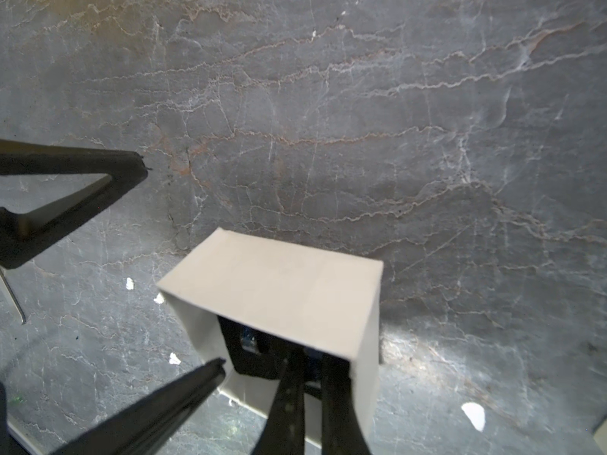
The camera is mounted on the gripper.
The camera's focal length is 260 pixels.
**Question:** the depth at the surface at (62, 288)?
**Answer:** 0.219 metres.

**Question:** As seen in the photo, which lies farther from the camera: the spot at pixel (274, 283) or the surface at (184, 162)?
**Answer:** The surface at (184, 162) sits farther back.

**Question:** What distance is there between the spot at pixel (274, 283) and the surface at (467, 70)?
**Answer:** About 0.109 metres.

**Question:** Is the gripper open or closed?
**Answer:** The gripper is open, with its black fingers apart.

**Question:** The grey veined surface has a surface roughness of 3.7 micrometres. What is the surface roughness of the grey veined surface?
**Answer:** The grey veined surface has a roughness of 3.7 micrometres.

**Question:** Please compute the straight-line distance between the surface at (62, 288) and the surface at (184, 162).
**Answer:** Roughly 0.164 metres.

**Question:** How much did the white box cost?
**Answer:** Can't tell from the photo.

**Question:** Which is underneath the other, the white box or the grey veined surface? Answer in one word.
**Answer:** Surface

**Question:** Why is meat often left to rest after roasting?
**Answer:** Resting helps the meat hold on to its juices when it is cut.

